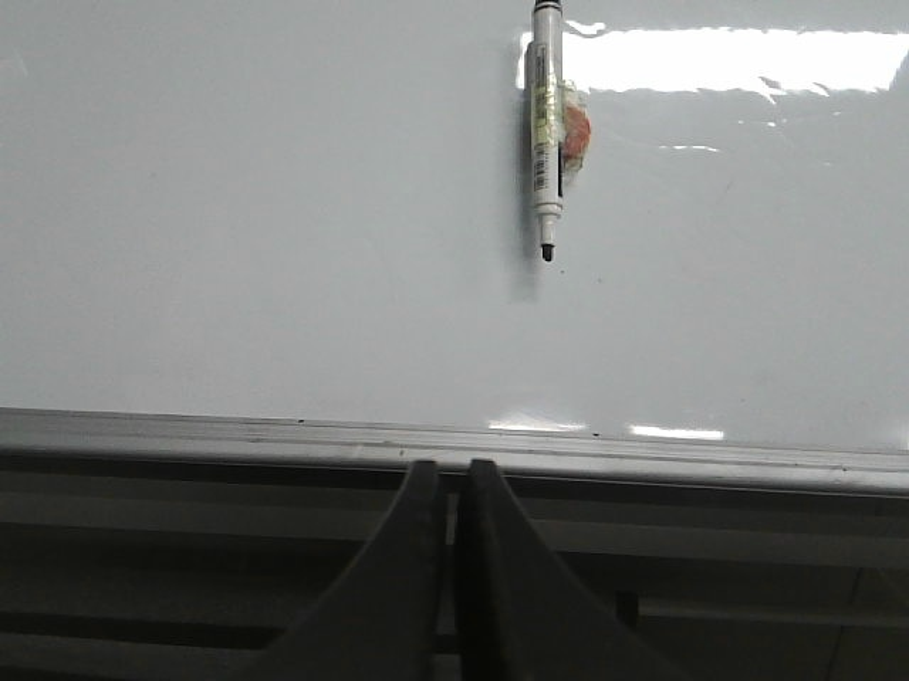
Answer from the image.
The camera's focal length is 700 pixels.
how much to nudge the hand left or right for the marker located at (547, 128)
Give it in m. 0.05 meters to the right
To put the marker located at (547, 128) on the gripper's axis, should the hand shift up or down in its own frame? up
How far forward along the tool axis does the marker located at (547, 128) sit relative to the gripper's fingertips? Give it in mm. 248 millimeters
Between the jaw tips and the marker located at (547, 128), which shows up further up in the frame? the marker located at (547, 128)
